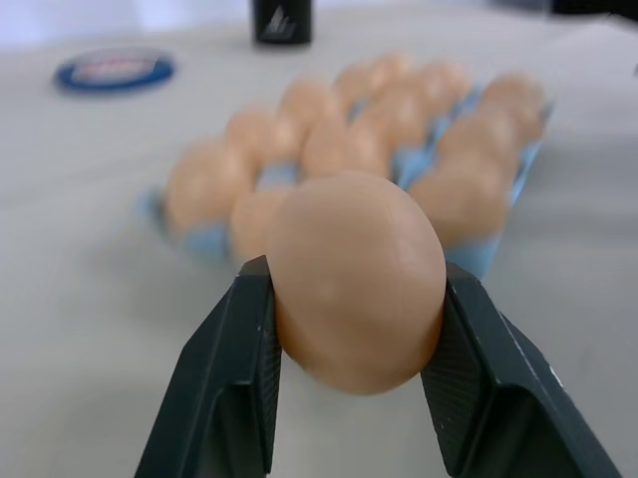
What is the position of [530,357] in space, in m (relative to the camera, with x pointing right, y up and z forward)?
(0.035, -0.019, 0.063)

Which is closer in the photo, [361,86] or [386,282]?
[386,282]

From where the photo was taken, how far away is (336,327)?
0.233ft

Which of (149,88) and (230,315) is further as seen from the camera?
(149,88)

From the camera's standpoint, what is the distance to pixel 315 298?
0.07 m

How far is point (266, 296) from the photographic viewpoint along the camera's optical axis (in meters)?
0.07

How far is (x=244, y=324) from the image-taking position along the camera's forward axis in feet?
0.22

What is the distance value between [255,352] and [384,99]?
19.1 cm

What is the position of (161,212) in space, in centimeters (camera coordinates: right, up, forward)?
(-7.3, 1.3, 18.4)

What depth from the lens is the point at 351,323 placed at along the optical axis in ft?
0.23

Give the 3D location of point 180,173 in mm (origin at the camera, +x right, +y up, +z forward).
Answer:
(-60, 30, 172)

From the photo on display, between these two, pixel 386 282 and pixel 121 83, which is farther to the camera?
pixel 121 83

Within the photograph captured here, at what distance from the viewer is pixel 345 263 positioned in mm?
71

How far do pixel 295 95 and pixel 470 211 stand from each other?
131 mm

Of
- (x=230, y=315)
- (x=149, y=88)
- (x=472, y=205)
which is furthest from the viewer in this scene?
(x=149, y=88)

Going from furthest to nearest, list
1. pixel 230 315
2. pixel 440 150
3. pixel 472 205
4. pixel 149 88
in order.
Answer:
pixel 149 88 > pixel 440 150 > pixel 472 205 > pixel 230 315

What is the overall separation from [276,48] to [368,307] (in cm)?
50.9

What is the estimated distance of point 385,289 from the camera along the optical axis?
0.228ft

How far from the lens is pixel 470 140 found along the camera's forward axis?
177 millimetres

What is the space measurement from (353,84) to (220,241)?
5.70 inches

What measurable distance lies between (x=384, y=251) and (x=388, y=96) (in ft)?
0.58

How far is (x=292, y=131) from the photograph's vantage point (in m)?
0.20
